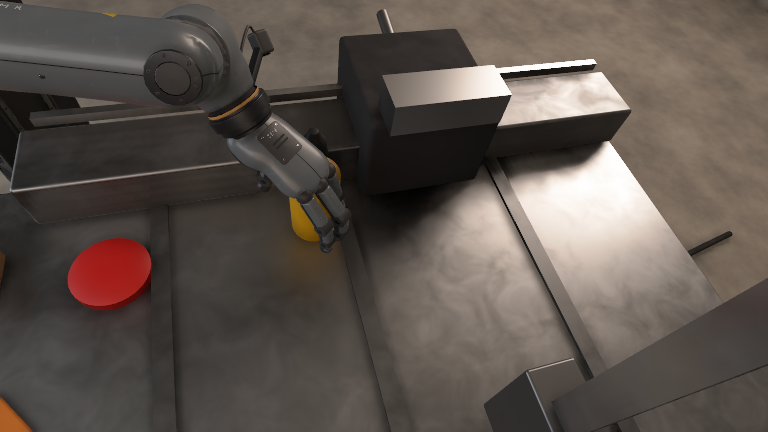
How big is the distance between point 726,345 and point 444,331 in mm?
430

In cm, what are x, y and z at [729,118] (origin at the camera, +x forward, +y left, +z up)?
(244.4, -180.5, 50.9)

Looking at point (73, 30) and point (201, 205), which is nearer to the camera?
point (73, 30)

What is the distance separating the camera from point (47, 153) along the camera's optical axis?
630 millimetres

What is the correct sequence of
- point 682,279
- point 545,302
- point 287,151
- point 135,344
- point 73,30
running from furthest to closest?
point 682,279 > point 545,302 > point 135,344 > point 287,151 > point 73,30

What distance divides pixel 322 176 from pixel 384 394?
27.8 centimetres

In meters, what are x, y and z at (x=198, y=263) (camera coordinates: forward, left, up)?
(0.652, 0.259, -0.066)

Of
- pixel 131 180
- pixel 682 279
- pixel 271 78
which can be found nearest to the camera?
pixel 131 180

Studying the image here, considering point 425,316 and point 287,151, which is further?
point 425,316

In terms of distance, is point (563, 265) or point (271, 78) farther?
point (271, 78)

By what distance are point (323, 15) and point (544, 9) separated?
1.343 m

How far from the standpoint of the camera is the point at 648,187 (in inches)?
82.55

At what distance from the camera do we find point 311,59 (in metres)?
2.323

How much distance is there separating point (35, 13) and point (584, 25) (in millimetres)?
3003

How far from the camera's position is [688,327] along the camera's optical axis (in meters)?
0.246

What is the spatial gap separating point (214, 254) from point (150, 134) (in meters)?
0.195

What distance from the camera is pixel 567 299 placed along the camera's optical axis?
679mm

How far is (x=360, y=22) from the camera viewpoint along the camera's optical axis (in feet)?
8.344

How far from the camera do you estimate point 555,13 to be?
111.12 inches

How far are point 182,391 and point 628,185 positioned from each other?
775 millimetres

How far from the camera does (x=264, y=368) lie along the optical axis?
58.3 centimetres

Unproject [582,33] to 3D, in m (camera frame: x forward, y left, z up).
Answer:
(2.734, -1.160, 1.067)

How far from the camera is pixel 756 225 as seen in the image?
80.44 inches
